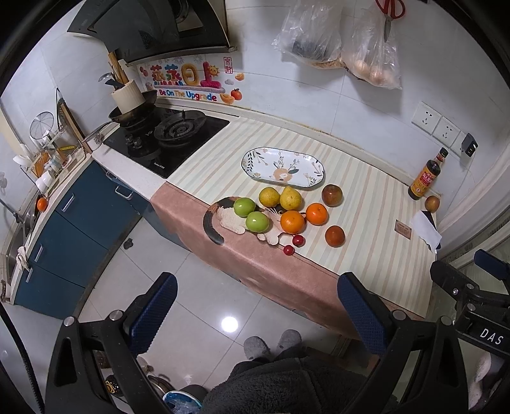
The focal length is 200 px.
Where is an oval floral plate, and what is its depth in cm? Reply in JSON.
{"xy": [282, 167], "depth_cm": 64.2}
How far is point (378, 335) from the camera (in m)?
0.061
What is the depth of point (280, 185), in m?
0.611
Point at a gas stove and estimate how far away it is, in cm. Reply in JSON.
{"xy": [166, 135], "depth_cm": 74.8}
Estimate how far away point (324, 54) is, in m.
0.380
